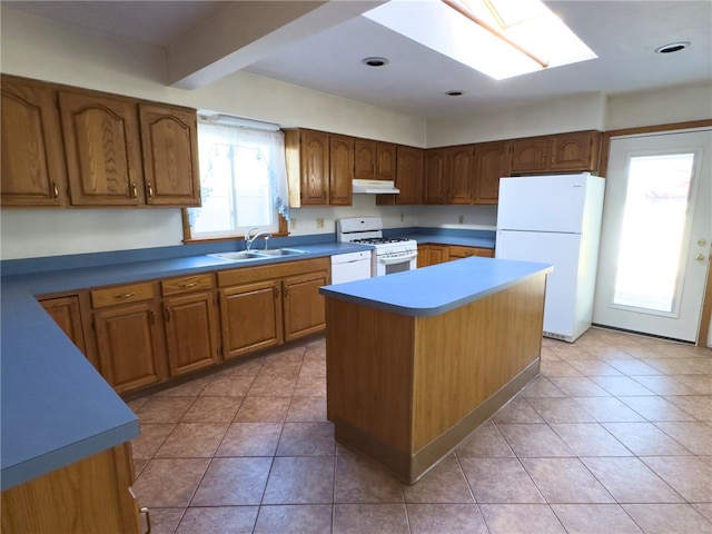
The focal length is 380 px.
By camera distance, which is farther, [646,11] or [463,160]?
[463,160]

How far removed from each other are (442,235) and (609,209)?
1.99m

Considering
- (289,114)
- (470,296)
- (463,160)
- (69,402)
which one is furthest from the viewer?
(463,160)

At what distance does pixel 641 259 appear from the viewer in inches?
151

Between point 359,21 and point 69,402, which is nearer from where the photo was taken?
point 69,402

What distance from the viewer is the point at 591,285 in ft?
13.1

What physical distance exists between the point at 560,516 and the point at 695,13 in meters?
2.77

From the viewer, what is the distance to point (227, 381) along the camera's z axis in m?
2.97

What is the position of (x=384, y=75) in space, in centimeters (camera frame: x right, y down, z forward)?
(24, -163, 321)

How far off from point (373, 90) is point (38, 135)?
2684 mm

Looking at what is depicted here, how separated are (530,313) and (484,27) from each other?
6.75ft

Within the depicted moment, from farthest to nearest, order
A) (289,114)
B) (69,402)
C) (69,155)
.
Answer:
(289,114), (69,155), (69,402)

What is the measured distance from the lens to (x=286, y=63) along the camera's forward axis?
2.99 m

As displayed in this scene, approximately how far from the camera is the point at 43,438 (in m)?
0.76

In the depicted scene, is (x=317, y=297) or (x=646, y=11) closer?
(x=646, y=11)

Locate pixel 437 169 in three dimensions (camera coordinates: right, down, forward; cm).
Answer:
(108, -129, 501)

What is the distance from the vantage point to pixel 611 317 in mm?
4074

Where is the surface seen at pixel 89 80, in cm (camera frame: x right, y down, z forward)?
(-172, -120, 244)

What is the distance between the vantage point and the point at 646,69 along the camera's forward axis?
302cm

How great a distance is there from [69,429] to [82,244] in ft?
7.90

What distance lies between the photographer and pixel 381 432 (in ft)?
6.51

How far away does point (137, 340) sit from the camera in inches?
101

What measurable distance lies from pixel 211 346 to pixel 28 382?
78.4 inches
